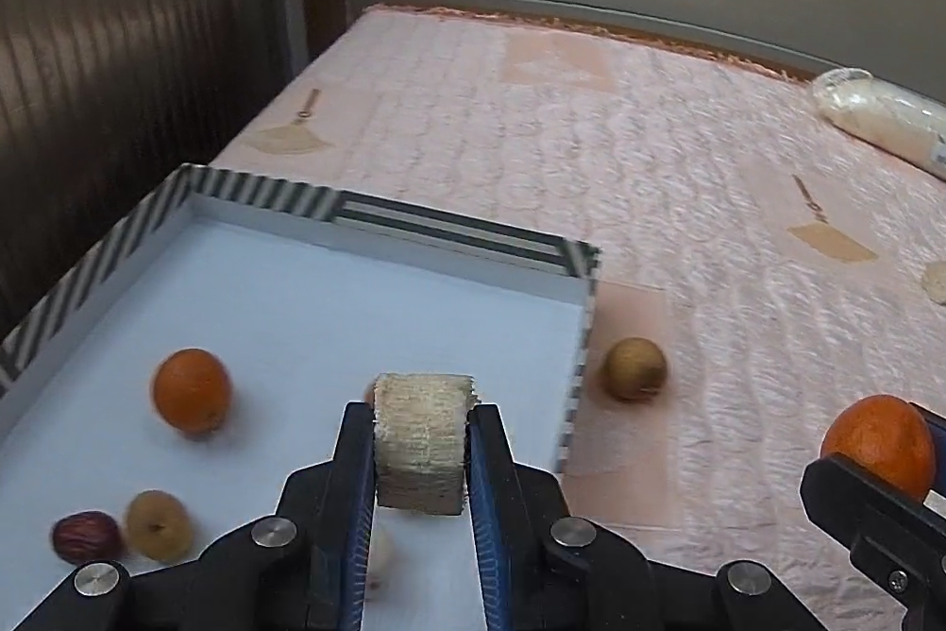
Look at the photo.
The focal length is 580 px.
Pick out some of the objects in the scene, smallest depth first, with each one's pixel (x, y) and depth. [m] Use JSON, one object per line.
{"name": "brown round fruit", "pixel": [84, 537], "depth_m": 0.163}
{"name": "brown round fruit", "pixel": [158, 526], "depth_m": 0.165}
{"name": "brown round fruit", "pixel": [634, 368], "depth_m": 0.221}

